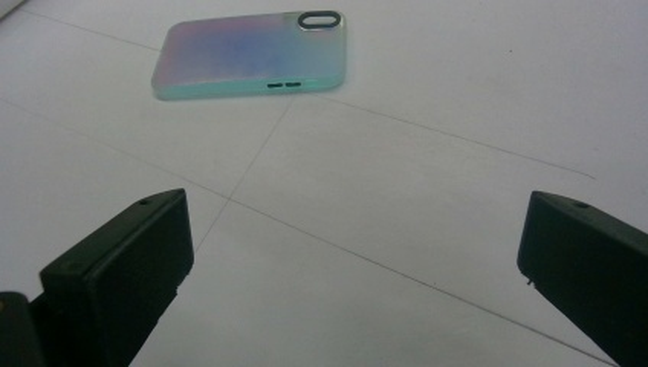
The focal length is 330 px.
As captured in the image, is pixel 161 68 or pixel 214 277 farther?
pixel 161 68

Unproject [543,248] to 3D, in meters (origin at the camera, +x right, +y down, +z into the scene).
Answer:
(0.056, 0.017, 0.084)

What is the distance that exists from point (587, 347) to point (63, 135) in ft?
1.139

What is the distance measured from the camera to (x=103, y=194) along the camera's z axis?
0.218 m

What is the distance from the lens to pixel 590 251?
72 mm

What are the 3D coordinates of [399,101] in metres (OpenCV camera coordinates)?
(0.051, -0.055, 0.224)

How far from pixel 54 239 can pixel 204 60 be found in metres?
0.157

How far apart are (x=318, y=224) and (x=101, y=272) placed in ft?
0.454

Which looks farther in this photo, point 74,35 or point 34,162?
point 74,35

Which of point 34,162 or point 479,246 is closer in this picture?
point 479,246

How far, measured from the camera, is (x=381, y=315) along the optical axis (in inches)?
6.51

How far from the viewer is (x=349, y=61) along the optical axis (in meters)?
0.247

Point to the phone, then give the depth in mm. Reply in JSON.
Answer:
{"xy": [251, 54], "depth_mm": 249}

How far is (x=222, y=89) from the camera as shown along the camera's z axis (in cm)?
24.2

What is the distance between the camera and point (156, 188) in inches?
8.49

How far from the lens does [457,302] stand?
0.164 m

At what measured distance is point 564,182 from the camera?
185 mm

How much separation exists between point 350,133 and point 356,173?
0.098ft
